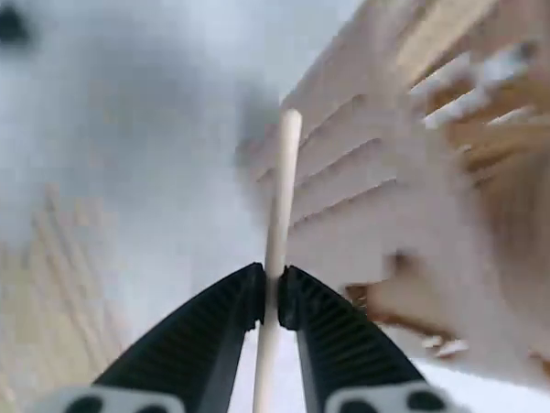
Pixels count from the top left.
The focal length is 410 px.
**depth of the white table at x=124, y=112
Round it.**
Roughly 25cm

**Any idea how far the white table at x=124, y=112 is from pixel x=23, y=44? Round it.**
Roughly 6cm

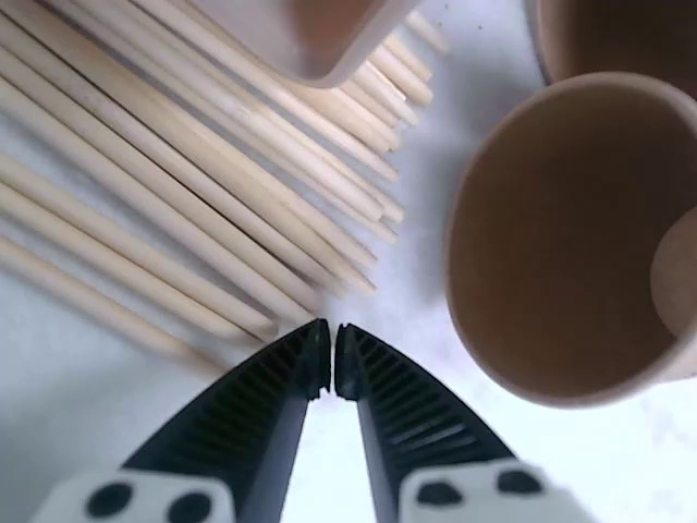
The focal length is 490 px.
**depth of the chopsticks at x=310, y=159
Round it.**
Roughly 15cm

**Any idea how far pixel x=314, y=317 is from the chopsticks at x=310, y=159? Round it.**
Roughly 5cm

